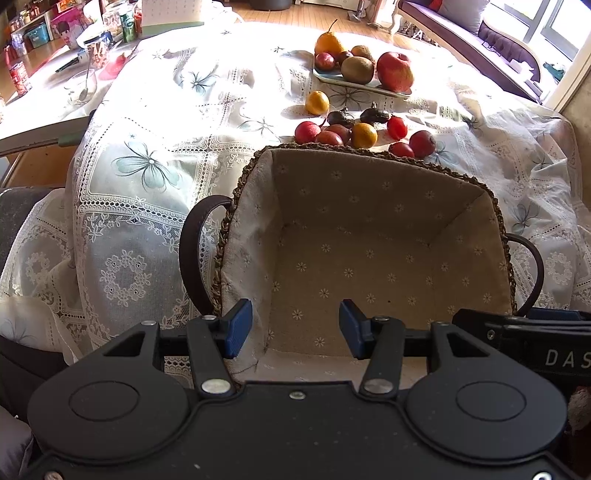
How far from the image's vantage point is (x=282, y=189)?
24.5cm

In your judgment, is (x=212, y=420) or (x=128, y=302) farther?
(x=128, y=302)

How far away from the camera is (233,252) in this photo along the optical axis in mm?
186

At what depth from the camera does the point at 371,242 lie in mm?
295

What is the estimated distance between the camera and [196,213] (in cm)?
16.6

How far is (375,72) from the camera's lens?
448 mm

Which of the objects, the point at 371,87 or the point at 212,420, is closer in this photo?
the point at 212,420

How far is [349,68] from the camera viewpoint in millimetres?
415

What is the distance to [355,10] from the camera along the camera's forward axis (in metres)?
2.041

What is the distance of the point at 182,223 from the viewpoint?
24.4 centimetres

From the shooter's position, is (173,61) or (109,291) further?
(173,61)

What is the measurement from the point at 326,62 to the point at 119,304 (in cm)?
49.2

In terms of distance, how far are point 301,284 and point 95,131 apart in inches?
11.26

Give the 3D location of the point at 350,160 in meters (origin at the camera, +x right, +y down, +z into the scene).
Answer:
(0.044, -0.068, 0.224)

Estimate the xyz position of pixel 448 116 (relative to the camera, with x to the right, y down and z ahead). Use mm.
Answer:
(296, -245, 445)

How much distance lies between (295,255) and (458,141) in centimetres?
36.8

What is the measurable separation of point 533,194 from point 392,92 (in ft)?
1.014
